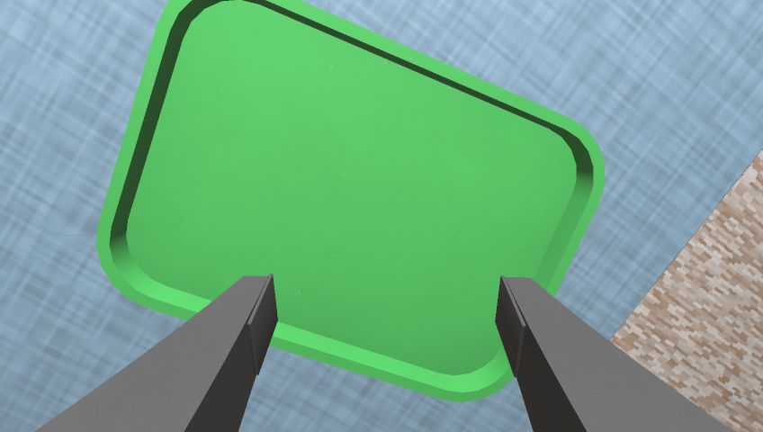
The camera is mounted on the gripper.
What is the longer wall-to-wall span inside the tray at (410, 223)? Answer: About 25.3 centimeters.
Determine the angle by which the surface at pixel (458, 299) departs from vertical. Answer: About 90°.
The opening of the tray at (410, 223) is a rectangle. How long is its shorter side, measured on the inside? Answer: About 17.7 centimeters.
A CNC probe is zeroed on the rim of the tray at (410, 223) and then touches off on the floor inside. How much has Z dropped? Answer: About 2.0 centimeters.
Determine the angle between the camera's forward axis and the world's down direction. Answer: About 13°.
